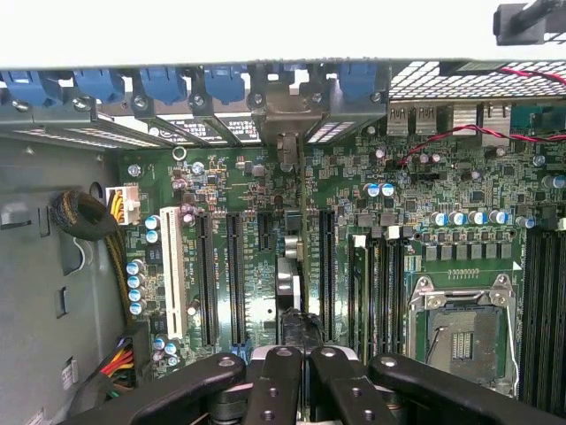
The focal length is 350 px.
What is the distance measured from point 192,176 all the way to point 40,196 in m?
0.088

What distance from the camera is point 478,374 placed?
0.806 ft

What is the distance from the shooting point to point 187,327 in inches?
9.24

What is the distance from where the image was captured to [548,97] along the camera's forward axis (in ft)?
0.634

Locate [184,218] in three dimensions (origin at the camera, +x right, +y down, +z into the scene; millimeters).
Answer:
(-62, 1, 221)

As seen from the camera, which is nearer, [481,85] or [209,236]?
[481,85]

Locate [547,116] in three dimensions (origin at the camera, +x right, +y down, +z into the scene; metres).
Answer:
(0.171, -0.065, 0.222)

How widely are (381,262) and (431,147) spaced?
8.3 centimetres

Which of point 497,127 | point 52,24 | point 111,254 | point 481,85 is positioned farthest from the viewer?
point 111,254

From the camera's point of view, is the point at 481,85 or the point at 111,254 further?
the point at 111,254

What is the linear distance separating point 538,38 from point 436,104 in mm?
126

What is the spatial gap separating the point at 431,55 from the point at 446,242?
183 mm

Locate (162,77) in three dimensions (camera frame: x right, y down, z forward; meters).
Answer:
(-0.037, -0.042, 0.106)

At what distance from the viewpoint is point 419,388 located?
0.297 ft

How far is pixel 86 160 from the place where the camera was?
7.93 inches

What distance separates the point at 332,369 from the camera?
0.099 metres

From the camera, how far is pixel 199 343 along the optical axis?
240 millimetres

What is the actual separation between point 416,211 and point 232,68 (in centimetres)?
17.0

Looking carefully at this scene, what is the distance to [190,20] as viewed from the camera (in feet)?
0.250

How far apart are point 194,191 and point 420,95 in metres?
0.147

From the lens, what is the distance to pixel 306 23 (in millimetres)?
77

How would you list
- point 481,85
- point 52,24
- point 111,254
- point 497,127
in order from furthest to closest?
point 111,254 > point 497,127 > point 481,85 > point 52,24

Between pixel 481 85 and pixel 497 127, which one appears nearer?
pixel 481 85
